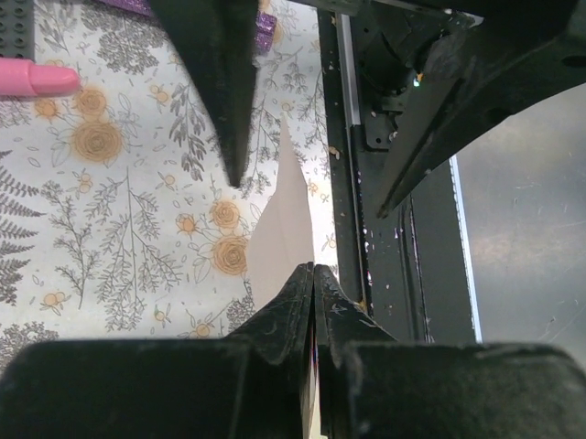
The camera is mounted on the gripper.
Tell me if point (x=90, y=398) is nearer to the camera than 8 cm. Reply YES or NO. YES
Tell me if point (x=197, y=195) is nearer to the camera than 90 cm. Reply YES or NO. YES
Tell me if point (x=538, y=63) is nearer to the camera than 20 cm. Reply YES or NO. YES
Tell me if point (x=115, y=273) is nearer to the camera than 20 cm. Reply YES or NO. NO
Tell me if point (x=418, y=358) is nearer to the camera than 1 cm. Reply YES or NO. NO
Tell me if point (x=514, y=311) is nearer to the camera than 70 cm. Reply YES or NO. YES
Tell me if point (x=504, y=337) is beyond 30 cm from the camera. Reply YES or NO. YES
